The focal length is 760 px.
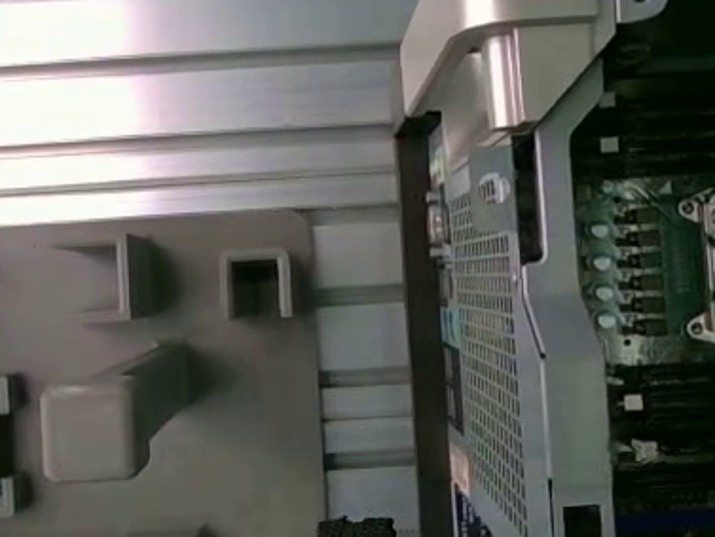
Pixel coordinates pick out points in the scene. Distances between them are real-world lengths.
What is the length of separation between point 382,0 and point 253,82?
2.97 inches

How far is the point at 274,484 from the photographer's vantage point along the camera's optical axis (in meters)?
0.359

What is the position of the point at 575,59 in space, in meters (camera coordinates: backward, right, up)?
(-0.205, 0.058, 0.056)

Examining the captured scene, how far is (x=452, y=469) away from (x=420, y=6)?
20.4 centimetres

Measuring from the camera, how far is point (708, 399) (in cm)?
35.6

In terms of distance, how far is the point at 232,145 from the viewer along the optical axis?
14.41 inches

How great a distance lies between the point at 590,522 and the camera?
0.202 metres

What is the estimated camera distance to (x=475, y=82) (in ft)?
0.808

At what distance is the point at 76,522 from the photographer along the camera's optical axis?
0.352 metres

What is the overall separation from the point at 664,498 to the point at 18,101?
36.0 centimetres

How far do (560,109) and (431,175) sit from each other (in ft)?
0.431

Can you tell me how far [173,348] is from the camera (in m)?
0.344

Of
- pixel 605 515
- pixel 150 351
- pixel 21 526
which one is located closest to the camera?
pixel 605 515

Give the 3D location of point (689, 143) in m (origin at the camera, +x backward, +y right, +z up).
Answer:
(-0.357, 0.153, 0.058)

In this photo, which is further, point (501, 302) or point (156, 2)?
point (156, 2)

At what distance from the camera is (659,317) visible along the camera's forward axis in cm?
35.5

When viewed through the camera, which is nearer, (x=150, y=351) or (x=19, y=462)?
(x=150, y=351)

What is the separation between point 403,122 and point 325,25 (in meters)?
0.079

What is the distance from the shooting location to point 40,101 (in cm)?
36.0

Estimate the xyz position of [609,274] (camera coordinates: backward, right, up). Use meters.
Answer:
(-0.354, 0.116, -0.003)

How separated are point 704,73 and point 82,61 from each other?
29.8 cm

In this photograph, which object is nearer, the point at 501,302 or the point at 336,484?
the point at 501,302

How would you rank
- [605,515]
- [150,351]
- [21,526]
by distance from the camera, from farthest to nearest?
1. [21,526]
2. [150,351]
3. [605,515]
